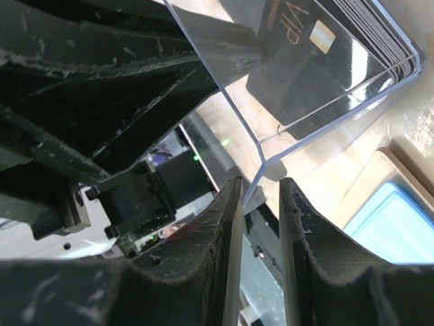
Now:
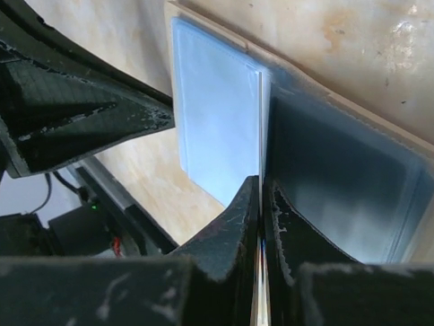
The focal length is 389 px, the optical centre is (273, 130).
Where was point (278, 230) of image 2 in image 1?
on the gripper
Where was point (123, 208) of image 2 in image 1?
[227, 168]
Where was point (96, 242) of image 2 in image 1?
[199, 190]
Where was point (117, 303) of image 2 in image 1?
on the gripper
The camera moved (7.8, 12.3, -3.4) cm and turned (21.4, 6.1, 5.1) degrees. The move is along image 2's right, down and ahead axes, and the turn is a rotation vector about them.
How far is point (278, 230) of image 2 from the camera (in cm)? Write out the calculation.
Match in image 1: it moves with the camera, so can't triangulate
Estimated depth: about 9.2 cm
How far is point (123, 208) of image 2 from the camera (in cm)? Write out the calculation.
Match in image 1: (227, 168)
Lens distortion: small
Without the rotation = (227, 168) rotated by (-21.4, -6.1, -5.1) degrees = (187, 337)
Shift in y = 337 - 208 = 129 px
Pixels from centre = 337 - 130 = 207 px
Depth = (focal length * move down - pixels from centre * move ahead) / shift = (389 * 12.3 - 207 * (-3.4)) / 129 = (4784.7 - (-703.8)) / 129 = 5488.5 / 129 = 42.5 cm
